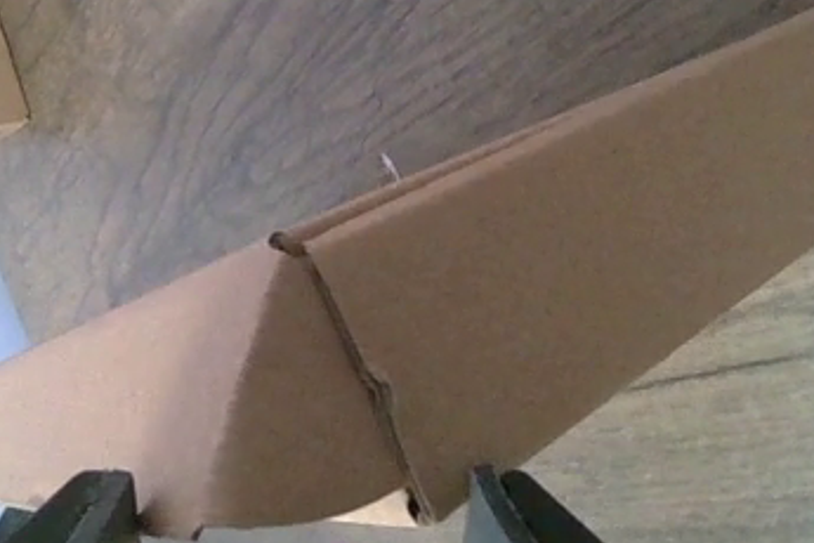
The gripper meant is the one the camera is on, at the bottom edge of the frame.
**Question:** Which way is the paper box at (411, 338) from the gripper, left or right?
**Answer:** Right, no doubt.

